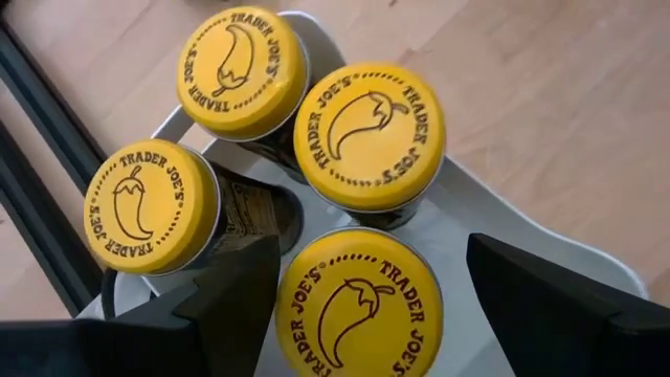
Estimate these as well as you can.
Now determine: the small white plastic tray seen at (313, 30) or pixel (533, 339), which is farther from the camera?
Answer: small white plastic tray seen at (313, 30)
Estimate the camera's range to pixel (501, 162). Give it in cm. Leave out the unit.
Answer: 20.3
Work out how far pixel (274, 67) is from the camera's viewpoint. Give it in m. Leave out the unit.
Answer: 0.110
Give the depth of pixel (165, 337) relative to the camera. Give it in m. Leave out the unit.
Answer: 0.052
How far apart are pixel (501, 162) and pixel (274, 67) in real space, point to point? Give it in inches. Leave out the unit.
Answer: 6.0
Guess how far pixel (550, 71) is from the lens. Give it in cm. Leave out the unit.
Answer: 20.4
